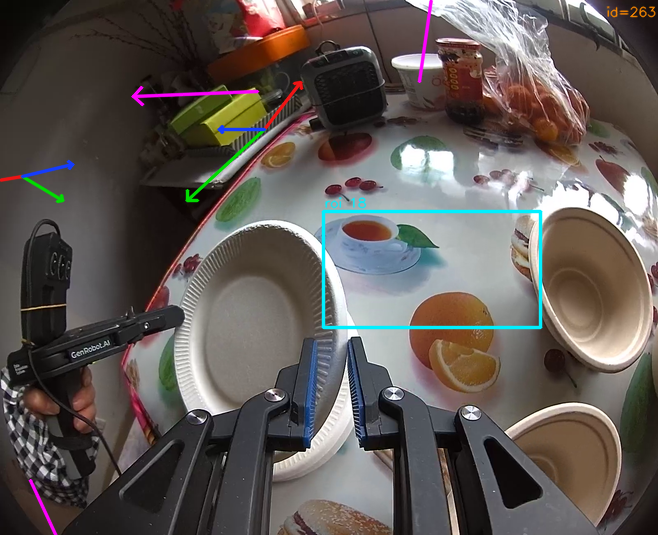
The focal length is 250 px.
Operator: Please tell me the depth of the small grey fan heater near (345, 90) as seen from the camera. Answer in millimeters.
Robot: 298 millimeters
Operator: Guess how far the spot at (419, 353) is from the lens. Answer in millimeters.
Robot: 170 millimeters
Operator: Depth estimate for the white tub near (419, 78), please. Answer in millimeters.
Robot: 284 millimeters
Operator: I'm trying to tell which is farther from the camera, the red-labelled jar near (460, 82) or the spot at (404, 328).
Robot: the red-labelled jar near (460, 82)
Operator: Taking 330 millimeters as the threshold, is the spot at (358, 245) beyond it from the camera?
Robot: no
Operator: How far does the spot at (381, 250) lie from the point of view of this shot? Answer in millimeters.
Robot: 225 millimeters
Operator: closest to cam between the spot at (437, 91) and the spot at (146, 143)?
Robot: the spot at (437, 91)
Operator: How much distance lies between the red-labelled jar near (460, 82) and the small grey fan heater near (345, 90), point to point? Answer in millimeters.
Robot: 169 millimeters
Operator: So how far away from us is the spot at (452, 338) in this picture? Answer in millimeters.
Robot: 166 millimeters
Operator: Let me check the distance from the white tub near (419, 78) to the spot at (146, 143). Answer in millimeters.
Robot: 1039 millimeters
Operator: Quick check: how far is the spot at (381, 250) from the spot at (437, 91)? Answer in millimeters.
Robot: 310 millimeters
